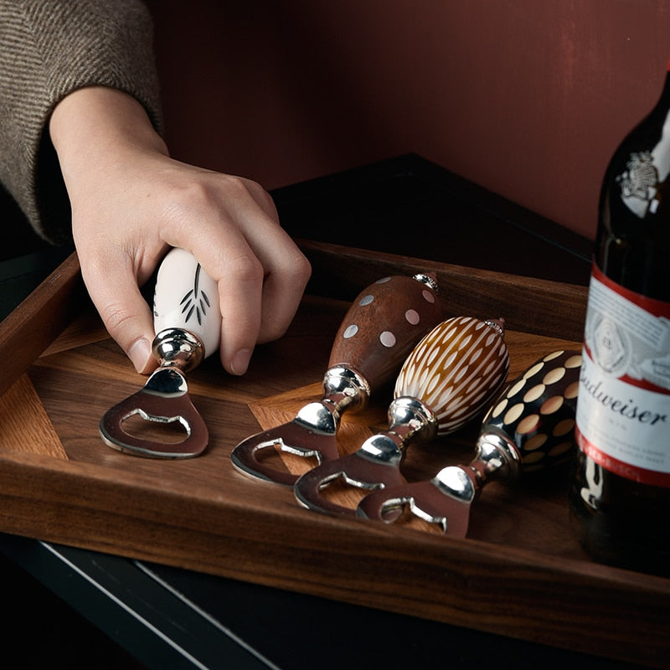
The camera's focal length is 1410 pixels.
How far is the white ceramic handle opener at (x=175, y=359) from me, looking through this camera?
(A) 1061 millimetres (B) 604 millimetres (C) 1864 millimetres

B

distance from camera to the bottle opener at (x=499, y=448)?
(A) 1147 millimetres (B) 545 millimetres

B

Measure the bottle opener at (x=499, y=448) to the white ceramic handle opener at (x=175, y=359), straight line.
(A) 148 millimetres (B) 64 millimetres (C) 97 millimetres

A

